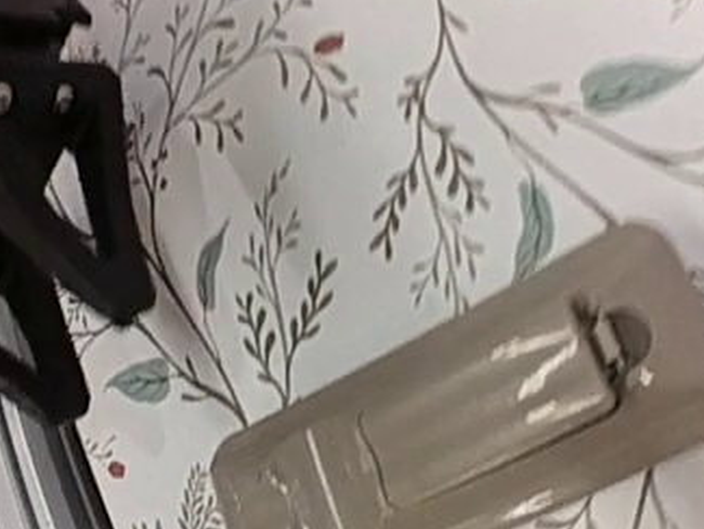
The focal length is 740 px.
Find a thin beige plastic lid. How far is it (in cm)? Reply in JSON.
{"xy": [594, 369], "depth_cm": 13.9}
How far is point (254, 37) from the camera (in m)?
0.241
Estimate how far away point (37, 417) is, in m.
0.175
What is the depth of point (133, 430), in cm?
22.0
